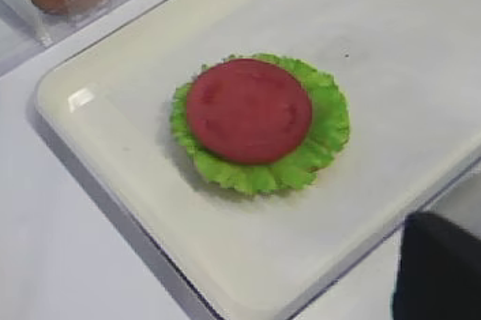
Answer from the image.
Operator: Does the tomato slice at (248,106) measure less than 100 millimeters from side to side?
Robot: Yep.
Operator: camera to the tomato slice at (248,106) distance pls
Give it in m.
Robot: 0.433 meters.
